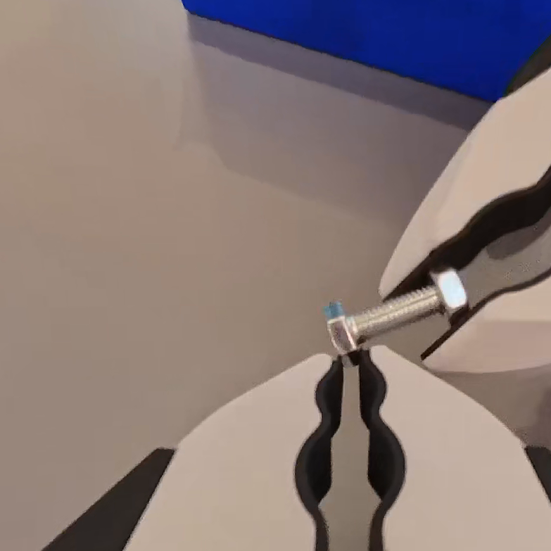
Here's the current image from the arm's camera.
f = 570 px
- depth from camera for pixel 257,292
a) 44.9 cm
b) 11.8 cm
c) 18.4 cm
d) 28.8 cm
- d)
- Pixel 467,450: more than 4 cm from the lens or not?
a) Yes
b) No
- a)
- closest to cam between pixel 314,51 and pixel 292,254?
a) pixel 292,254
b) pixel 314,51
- a)
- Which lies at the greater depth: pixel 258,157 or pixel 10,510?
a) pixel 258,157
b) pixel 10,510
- a)
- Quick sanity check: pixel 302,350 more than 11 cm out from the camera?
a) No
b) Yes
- b)
